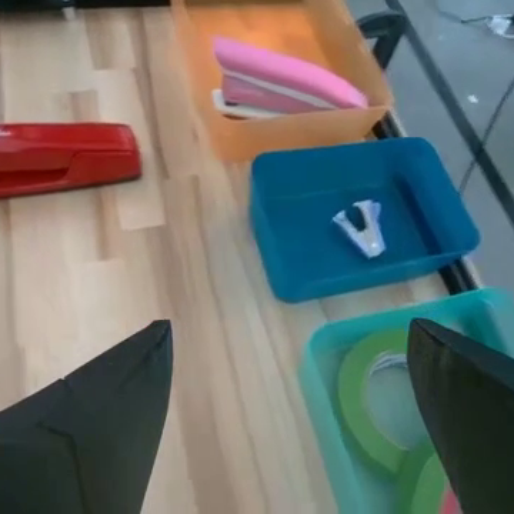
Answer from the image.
Question: If the green tape roll were slid straight up to the top edge of the photo, would it still be in the left half?
Answer: no

Question: Turning the camera which way, left or right, would succeed in moving the green tape roll toward the centre of the frame?
Answer: right

Question: If the stapler remover were shoved to the left across the picture, would it head toward the edge or the middle?
Answer: the middle

